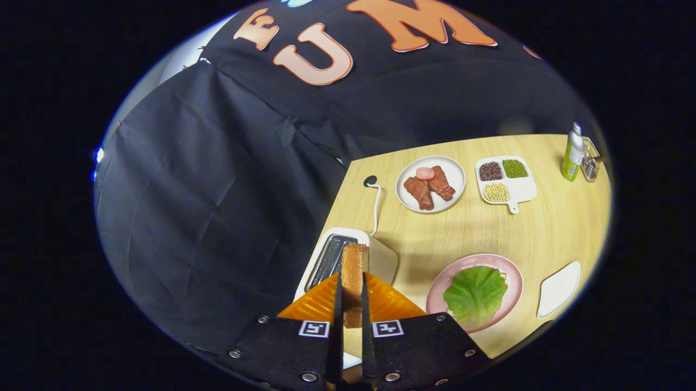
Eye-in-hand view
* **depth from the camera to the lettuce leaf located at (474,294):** 22.4 centimetres
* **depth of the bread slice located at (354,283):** 12.6 centimetres
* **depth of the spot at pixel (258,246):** 78.3 centimetres
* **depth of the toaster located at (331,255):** 33.3 centimetres
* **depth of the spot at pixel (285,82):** 59.9 centimetres
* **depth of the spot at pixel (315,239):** 103.1 centimetres
